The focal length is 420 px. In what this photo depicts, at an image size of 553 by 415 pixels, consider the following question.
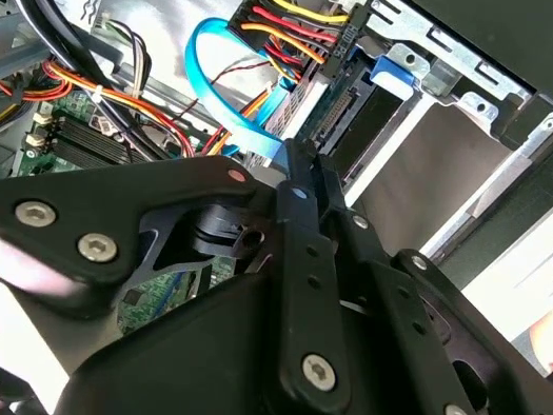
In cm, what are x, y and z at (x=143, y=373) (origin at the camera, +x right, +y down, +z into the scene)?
(-1.9, 2.4, 6.0)

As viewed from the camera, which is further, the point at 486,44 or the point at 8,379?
the point at 8,379

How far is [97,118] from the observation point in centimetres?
30.9

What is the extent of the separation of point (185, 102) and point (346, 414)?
294 millimetres

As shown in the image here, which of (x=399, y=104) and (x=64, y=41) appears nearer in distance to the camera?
(x=399, y=104)

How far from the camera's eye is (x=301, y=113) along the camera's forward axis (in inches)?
7.00

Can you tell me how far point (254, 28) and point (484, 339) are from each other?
127mm

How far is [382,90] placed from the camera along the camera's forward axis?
6.53 inches

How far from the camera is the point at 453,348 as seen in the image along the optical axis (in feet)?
0.327

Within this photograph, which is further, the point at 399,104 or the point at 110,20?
the point at 110,20

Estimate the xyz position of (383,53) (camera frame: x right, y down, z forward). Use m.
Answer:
(0.040, -0.057, 0.153)

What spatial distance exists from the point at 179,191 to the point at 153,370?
0.044 meters

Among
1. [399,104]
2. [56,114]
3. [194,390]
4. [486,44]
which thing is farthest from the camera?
[56,114]

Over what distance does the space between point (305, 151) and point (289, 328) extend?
0.316 ft

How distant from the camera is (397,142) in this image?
0.579 ft

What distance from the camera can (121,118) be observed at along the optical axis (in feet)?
0.816

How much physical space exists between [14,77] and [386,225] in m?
0.263

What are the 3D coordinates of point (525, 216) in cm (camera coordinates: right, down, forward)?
(10.2, 0.4, 17.0)

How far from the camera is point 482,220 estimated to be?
0.571 ft

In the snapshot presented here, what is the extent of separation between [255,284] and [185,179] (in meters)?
0.031

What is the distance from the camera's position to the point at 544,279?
0.412 meters

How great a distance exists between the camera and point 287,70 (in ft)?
0.679

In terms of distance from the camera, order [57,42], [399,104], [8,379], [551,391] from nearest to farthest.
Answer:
1. [551,391]
2. [399,104]
3. [57,42]
4. [8,379]
